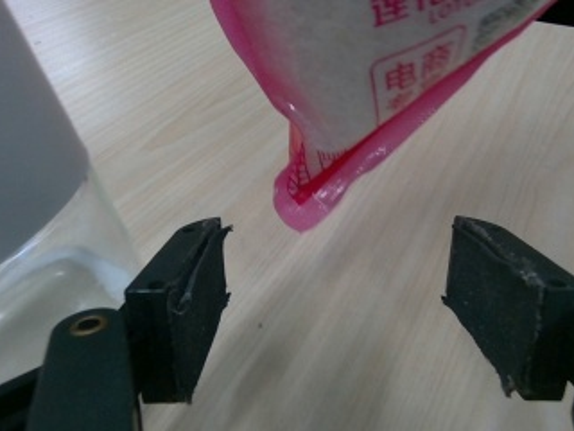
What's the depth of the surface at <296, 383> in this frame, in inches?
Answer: Around 4.7 inches.
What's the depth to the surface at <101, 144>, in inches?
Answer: Around 8.3 inches.
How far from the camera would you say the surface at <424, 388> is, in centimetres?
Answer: Around 11.4 centimetres.
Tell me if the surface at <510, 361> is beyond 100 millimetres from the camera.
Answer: Nope.
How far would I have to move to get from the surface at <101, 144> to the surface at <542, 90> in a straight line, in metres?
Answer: Around 0.250 metres.
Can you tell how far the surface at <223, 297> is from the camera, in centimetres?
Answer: Around 10.9 centimetres.
